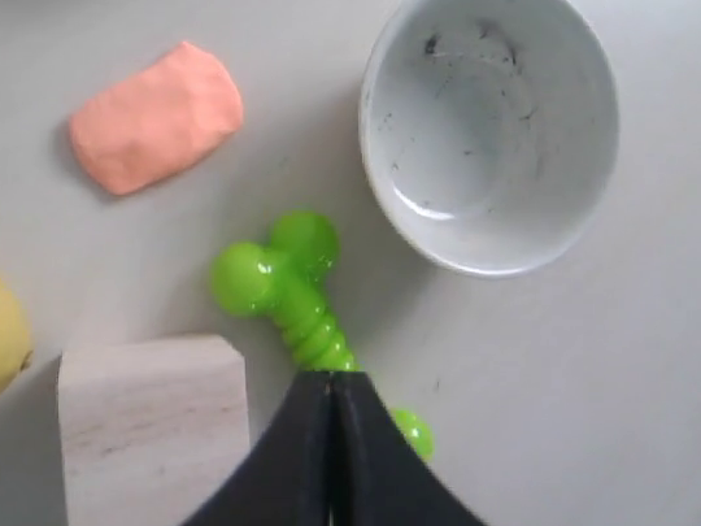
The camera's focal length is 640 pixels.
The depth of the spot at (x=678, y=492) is 38.5 centimetres.
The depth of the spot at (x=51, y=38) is 25.0 centimetres.
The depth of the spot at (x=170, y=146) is 25.7 centimetres.
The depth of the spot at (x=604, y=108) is 29.0 centimetres.
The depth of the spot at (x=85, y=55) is 25.5 centimetres.
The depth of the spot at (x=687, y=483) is 38.7 centimetres.
